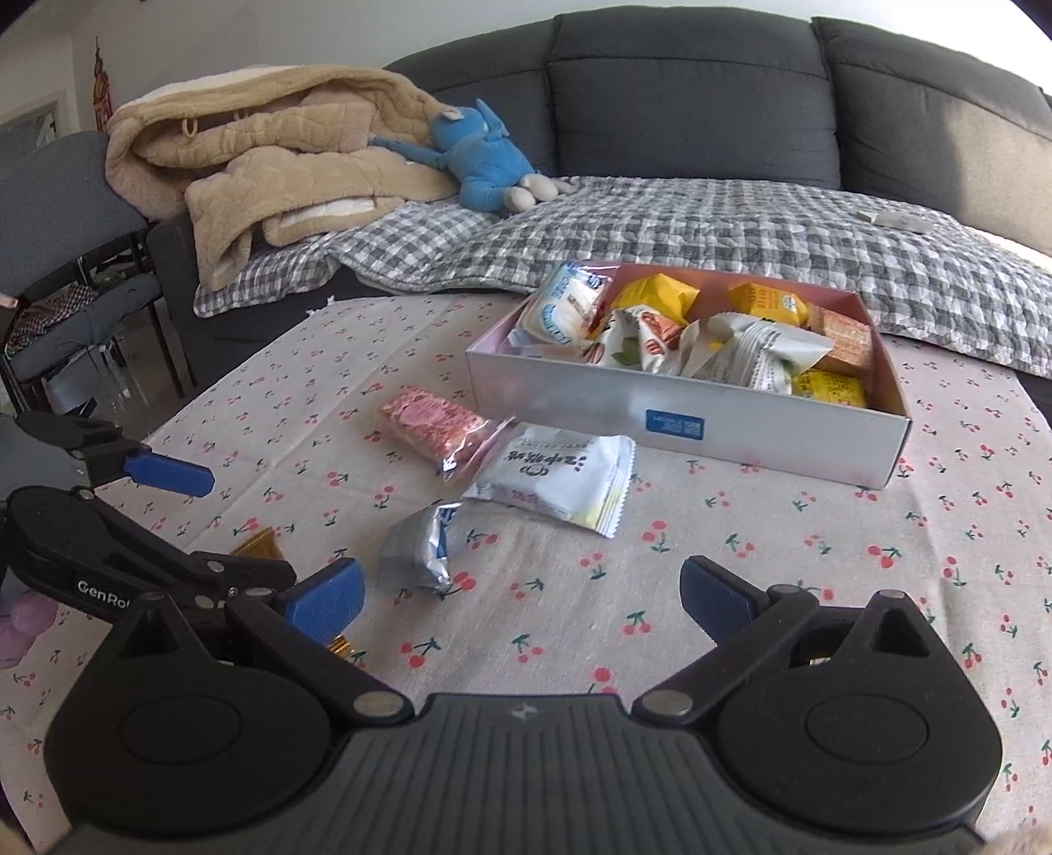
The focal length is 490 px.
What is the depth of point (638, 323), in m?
0.259
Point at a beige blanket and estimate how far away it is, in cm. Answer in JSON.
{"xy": [250, 146], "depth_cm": 70.9}
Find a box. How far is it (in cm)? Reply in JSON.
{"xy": [674, 414], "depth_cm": 24.3}
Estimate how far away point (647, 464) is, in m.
0.251
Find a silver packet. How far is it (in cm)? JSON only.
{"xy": [414, 559], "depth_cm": 20.4}
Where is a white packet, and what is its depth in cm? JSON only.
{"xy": [571, 476], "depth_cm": 22.7}
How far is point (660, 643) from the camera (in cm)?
16.8
